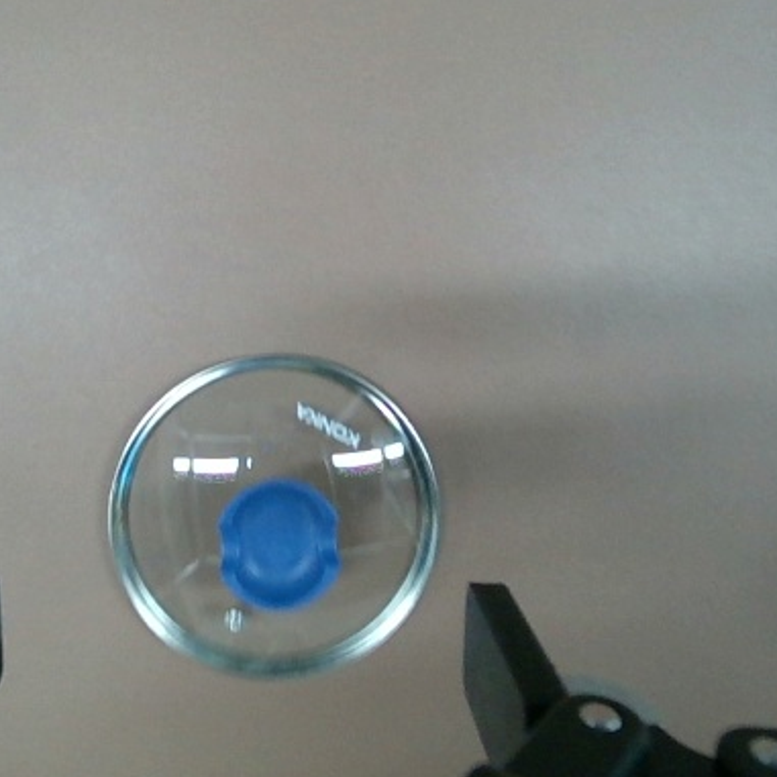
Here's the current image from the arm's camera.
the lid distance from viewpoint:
362 millimeters
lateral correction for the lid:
6 millimeters to the right
